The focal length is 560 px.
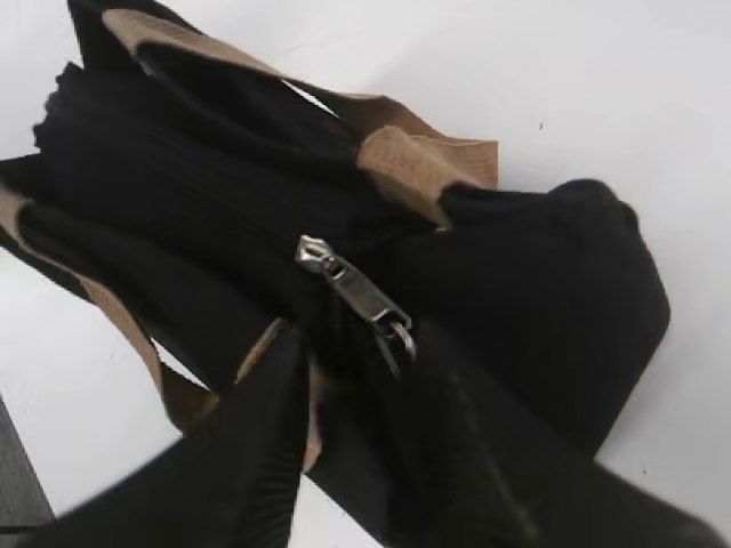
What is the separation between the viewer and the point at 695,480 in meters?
0.24

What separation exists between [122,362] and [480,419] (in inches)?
13.70

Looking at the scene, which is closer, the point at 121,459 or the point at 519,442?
the point at 519,442

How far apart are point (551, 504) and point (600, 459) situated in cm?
22.1

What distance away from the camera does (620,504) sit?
2.43 inches

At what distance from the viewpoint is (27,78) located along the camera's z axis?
51.8cm

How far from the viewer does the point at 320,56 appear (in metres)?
0.39

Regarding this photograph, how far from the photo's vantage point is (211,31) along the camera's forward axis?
0.44 m

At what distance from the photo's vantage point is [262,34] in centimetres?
42.2

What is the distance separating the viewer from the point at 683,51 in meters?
0.30

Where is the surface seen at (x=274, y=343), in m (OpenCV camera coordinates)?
(-0.018, 0.017, 0.106)

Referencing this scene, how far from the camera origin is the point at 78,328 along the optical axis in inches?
15.76

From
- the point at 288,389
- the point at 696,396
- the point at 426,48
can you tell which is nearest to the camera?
the point at 288,389

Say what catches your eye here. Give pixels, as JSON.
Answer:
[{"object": "slider", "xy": [356, 295]}]

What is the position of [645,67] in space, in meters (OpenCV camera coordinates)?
(0.148, -0.099, 0.301)

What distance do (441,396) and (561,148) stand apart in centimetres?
24.6

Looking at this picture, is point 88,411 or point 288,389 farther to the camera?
point 88,411

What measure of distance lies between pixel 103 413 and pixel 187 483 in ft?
1.14
